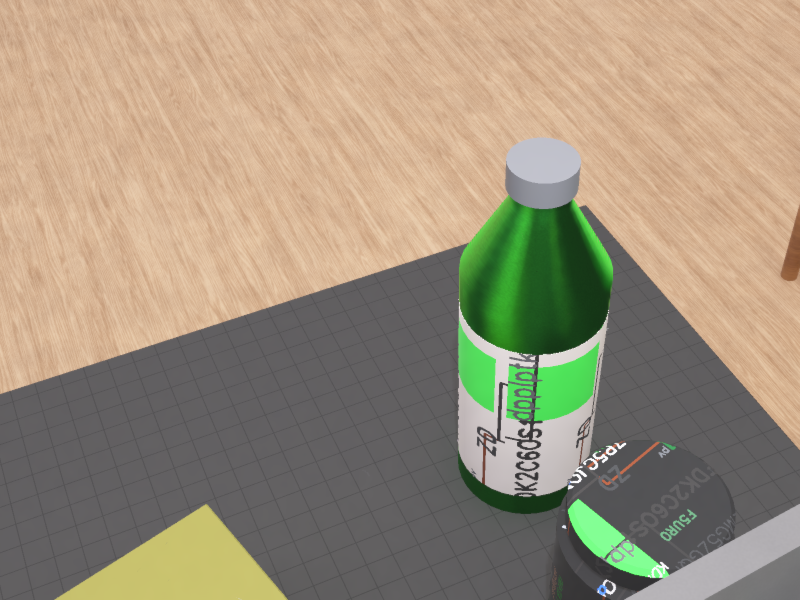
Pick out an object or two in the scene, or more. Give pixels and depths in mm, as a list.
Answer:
- bottle (531,335): 494 mm

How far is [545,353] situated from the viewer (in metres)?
0.502

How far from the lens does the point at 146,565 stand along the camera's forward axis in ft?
1.632

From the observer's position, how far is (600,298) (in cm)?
49.7

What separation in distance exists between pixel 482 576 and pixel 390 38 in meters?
2.141

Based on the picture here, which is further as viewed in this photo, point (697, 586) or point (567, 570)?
point (567, 570)

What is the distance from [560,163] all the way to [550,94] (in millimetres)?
1992

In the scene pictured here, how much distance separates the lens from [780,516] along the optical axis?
319mm

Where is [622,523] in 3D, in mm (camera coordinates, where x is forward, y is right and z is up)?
(453, 86, -86)

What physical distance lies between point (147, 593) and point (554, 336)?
20.1 centimetres

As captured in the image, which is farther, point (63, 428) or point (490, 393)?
point (63, 428)

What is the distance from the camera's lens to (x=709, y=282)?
2004mm

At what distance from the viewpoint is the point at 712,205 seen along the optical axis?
214.7 centimetres

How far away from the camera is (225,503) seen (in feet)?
1.953

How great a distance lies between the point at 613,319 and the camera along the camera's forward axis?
2.228 feet

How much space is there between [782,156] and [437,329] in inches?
68.65

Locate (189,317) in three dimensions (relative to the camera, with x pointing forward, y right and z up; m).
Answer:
(1.982, -0.357, -0.030)

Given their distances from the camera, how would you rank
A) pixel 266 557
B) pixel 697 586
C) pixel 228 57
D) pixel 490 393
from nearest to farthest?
pixel 697 586 → pixel 490 393 → pixel 266 557 → pixel 228 57
